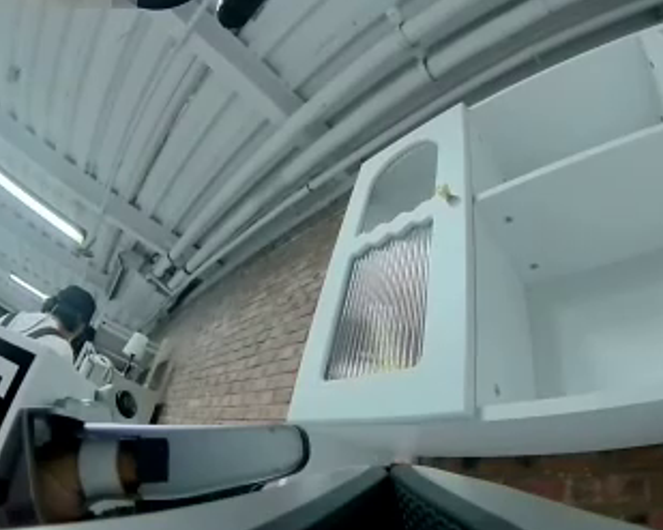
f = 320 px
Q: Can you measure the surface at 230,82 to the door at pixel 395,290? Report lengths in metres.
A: 1.598 metres.
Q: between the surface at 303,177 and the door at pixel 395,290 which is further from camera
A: The surface at 303,177.
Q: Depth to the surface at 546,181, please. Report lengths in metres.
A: 0.390 metres.
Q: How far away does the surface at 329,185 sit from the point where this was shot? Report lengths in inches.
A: 69.2 inches.
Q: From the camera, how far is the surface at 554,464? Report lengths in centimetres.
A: 38.0 centimetres.
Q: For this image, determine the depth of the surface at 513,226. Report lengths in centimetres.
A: 46.2 centimetres.
